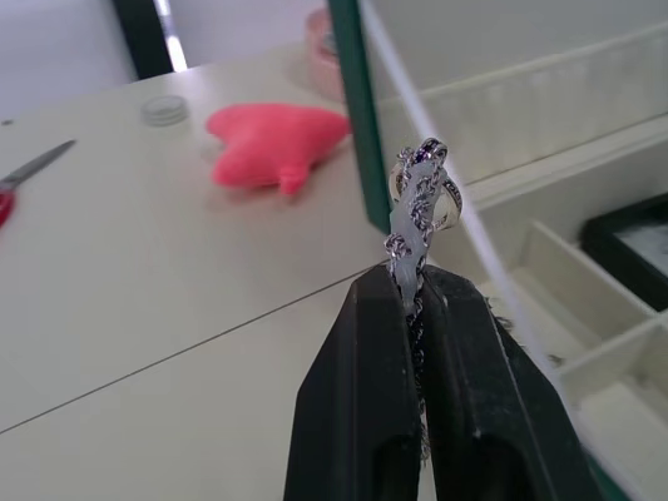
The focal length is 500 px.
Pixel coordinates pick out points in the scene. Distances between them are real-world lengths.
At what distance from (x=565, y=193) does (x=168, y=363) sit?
22.6 cm

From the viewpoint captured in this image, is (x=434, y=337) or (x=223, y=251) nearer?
(x=434, y=337)

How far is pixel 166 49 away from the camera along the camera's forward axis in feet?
2.357

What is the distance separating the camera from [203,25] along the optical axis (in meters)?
0.758

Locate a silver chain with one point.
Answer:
(420,191)

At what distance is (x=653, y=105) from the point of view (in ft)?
0.935

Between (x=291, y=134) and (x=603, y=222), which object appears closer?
(x=603, y=222)

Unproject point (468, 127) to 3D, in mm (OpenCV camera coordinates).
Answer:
(67, -62, 243)

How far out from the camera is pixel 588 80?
260mm

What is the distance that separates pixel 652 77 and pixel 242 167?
26.6cm

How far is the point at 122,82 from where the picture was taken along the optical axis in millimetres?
719

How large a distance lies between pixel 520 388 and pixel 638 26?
0.929 ft

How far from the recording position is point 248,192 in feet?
1.205

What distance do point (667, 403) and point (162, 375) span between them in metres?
0.236

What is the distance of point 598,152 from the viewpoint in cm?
26.4

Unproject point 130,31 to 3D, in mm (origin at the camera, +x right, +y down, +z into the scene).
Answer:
(-281, -303, 683)

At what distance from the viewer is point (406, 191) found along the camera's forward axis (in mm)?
94

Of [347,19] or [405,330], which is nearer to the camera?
[405,330]
